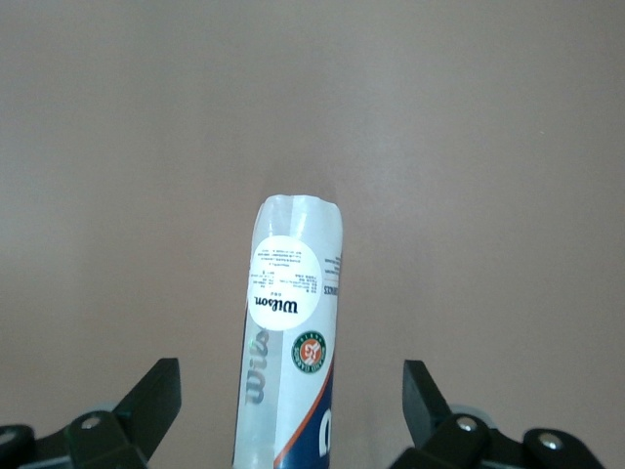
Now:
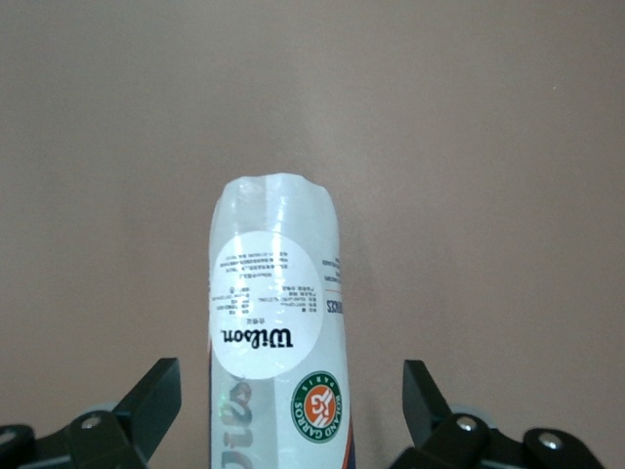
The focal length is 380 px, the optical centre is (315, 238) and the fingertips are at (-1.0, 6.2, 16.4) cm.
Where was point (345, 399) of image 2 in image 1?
[329, 350]
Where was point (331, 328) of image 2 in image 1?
[325, 304]
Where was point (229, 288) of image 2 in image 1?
[262, 270]
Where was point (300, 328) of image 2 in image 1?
[303, 302]
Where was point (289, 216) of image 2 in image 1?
[305, 228]
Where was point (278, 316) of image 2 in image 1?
[290, 292]
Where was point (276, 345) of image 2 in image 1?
[287, 311]
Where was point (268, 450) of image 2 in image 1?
[275, 373]
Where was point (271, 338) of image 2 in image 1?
[284, 306]
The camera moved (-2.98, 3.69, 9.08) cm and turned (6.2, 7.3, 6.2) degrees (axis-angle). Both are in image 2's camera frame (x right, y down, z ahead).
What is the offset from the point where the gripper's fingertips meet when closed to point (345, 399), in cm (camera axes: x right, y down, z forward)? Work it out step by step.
In image 1: (329, 350)
Lens distortion: small
Corrected for the turn = (329, 350) rotated by (-6.2, -7.3, -6.2) degrees = (295, 397)
Parallax in x = 295 − 345 = -50 px
Pixels from centre = 295 − 315 = -20 px
Depth = (focal length × move right − pixels from centre × move ahead) ÷ parallax = (380 × (-2.98) − (-20) × 9.08) ÷ (-50) = (-1132.4 − (-181.6)) ÷ (-50) = -950.8 ÷ (-50) = 19.0 cm
Right of the camera = (x − centre x) × depth ÷ focal length = (345 − 315) × 19.0 ÷ 380 = 1.5 cm
Down from the camera = (y − centre y) × depth ÷ focal length = (399 − 238) × 19.0 ÷ 380 = 8.1 cm
From the fingertips = (right, down, depth) − fingertips = (1.5, 8.1, 19.0) − (-1.0, 6.2, 16.4) = (2.5, 1.9, 2.6) cm
Between the fingers? no
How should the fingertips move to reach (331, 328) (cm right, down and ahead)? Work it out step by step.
In image 1: (325, 304)
Lens distortion: small
Corrected for the turn = (325, 304) rotated by (-6.2, -7.3, -6.2) degrees = (286, 349)
Parallax in x = 286 − 331 = -45 px
Pixels from centre = 286 − 315 = -29 px
Depth = (focal length × move right − pixels from centre × move ahead) ÷ parallax = (380 × (-2.98) − (-29) × 9.08) ÷ (-45) = (-1132.4 − (-263.32)) ÷ (-45) = -869.08 ÷ (-45) = 19.3 cm
Right of the camera = (x − centre x) × depth ÷ focal length = (331 − 315) × 19.3 ÷ 380 = 0.8 cm
Down from the camera = (y − centre y) × depth ÷ focal length = (328 − 238) × 19.3 ÷ 380 = 4.6 cm
From the fingertips = (right, down, depth) − fingertips = (0.8, 4.6, 19.3) − (-1.0, 6.2, 16.4) = (1.8, -1.6, 2.9) cm
Between the fingers? no
